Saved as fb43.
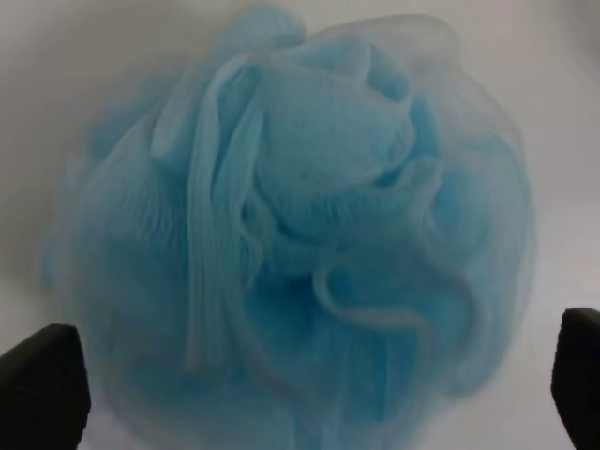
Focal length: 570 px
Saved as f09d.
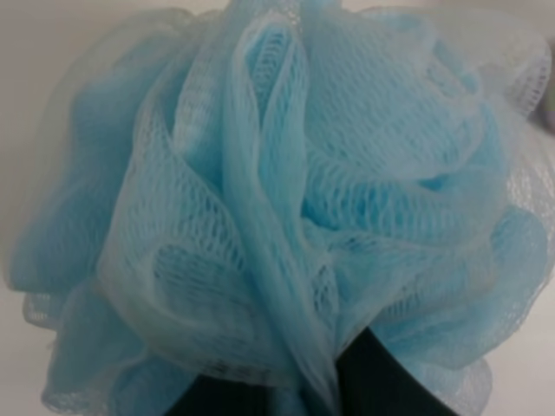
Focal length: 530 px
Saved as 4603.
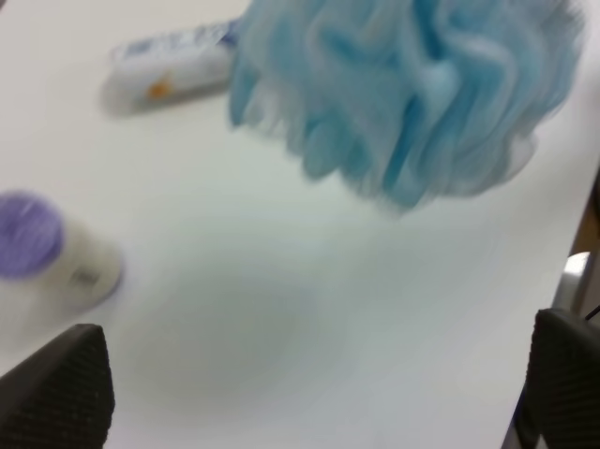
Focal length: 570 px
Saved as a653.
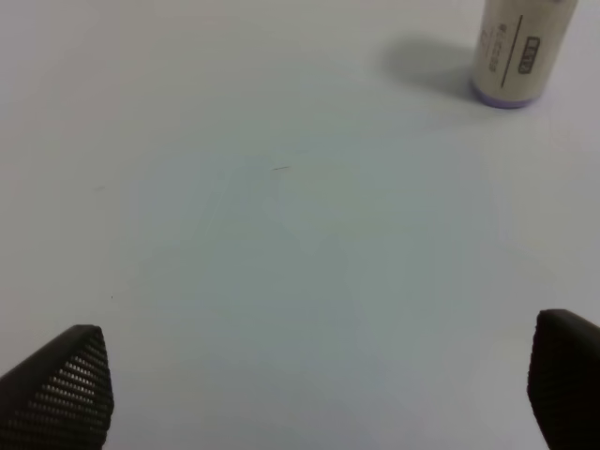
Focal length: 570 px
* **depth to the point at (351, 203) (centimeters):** 43.9
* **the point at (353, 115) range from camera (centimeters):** 49.1
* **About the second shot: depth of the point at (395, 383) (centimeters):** 8.5
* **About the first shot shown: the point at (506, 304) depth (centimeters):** 24.1
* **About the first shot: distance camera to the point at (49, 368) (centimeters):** 10.4
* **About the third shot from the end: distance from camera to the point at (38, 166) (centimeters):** 27.7
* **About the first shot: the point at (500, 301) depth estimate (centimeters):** 24.0
